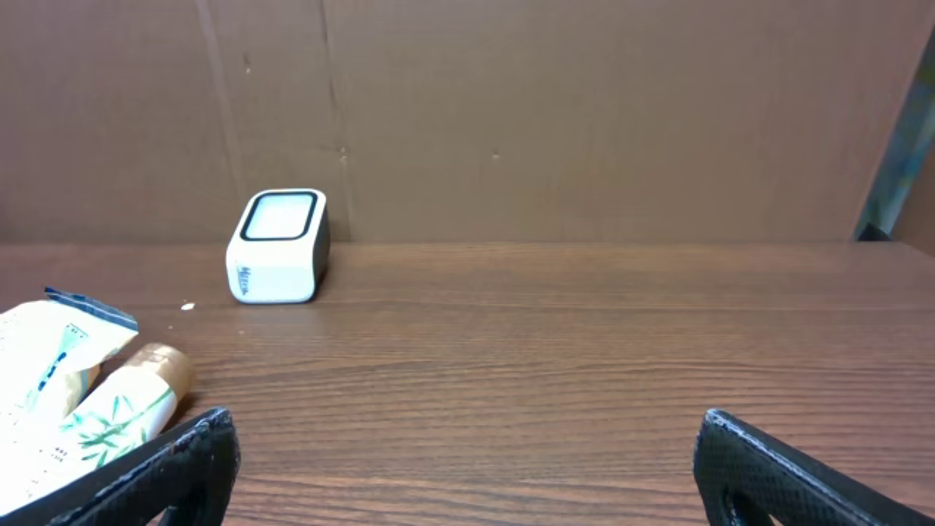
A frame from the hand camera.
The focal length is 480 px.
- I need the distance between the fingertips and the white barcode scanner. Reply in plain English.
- It measures 17.4 in.
